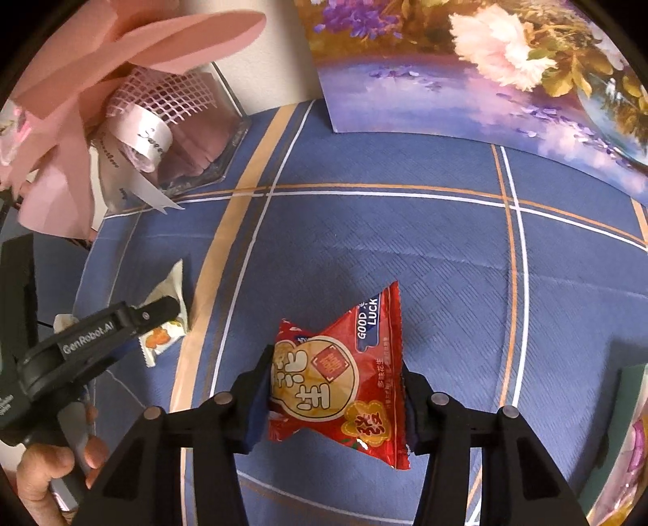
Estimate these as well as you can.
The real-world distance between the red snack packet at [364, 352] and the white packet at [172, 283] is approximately 17 centimetres.
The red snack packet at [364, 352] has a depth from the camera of 9 centimetres.
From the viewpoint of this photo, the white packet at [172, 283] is 18 centimetres away.
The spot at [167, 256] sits 22 centimetres from the camera.
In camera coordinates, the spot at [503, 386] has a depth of 11 centimetres.
